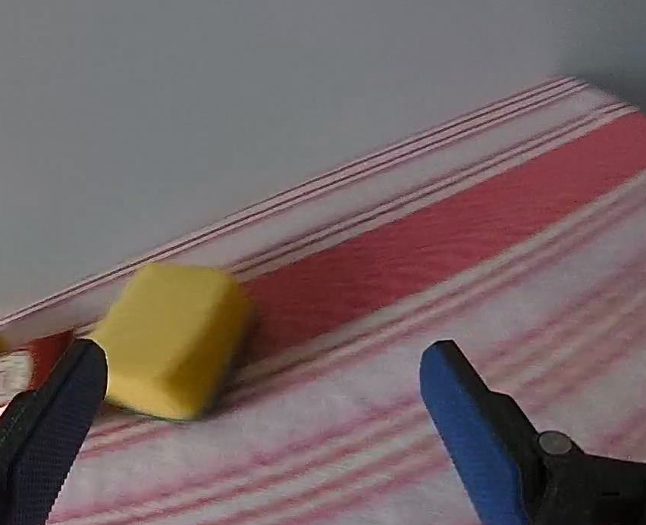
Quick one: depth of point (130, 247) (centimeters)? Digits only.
27.2
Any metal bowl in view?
No
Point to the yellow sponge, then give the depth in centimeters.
(174, 353), 16.3 centimeters
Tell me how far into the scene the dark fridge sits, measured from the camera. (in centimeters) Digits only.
Dark fridge not visible
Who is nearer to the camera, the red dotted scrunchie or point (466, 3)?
Not found
